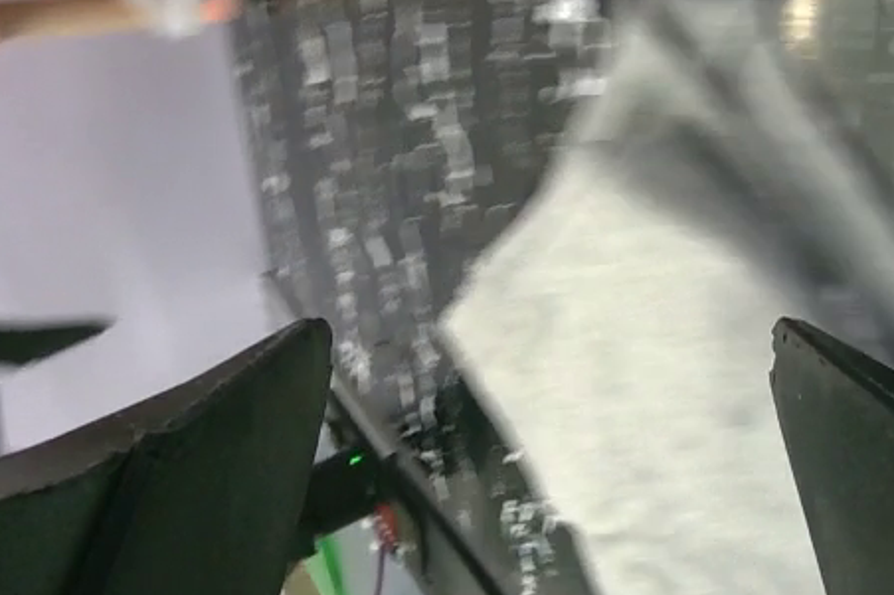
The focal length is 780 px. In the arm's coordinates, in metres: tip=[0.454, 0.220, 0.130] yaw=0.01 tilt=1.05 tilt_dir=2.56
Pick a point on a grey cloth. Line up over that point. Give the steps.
Grey cloth: pixel (608, 329)
Going straight down, the gripper lands at: (880, 223)
Error right in the image ≈ -0.074 m
Error up in the image ≈ -0.053 m
Image right, in the arm's axes = (cos(yaw), sin(yaw)) = (cos(0.01), sin(0.01)) = (1.000, 0.010)
Image up, in the arm's axes = (-sin(yaw), cos(yaw)) = (-0.010, 1.000)
Move = error right · image right + error up · image up = -0.074 · (1.000, 0.010) + (-0.053) · (-0.010, 1.000) = (-0.073, -0.054) m
New position = tip + move = (0.454, 0.220) + (-0.073, -0.054) = (0.381, 0.166) m
Distance to move = √((-0.073)² + (-0.054)²) = 0.091 m
Lined up before the move (within 0.02 m)? 0.091 ≥ 0.02, so no
